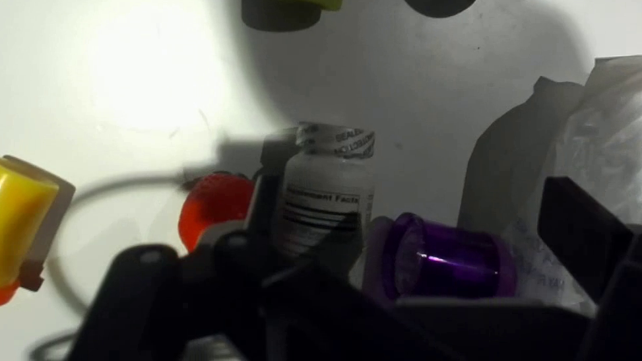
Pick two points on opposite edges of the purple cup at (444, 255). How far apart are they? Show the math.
Actual span ≈ 6.7 cm
Edges: (382, 256), (510, 254)
Apparent span = √((510 − 382)² + (256 − 254)²) = 128 px
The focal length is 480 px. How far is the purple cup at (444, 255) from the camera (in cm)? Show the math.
Depth = focal length × actual span ÷ apparent span = 480 × 6.7 ÷ 128 = 25.1 cm
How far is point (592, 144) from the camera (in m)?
0.247
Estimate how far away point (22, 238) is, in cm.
21.8
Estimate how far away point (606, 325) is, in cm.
8.0
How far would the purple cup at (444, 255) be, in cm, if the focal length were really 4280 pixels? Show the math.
Depth = focal length × actual span ÷ apparent span = 4280 × 6.7 ÷ 128 = 224.0 cm
